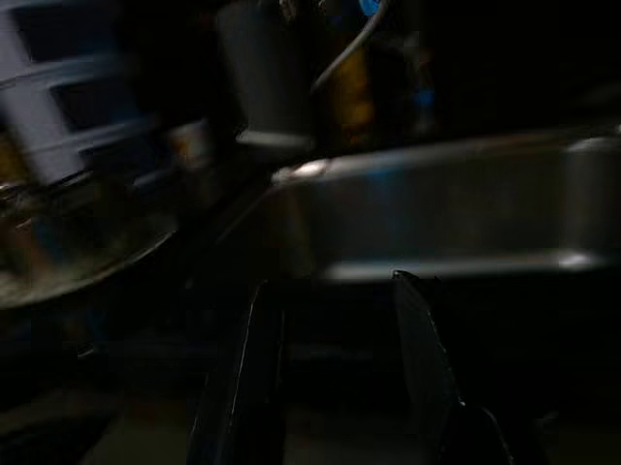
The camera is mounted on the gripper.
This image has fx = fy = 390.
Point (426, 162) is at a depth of 59 cm.
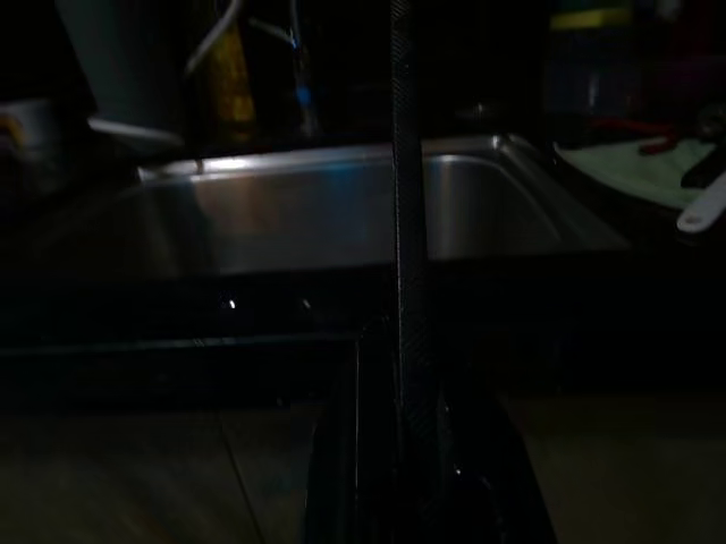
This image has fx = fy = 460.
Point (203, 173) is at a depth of 65 cm.
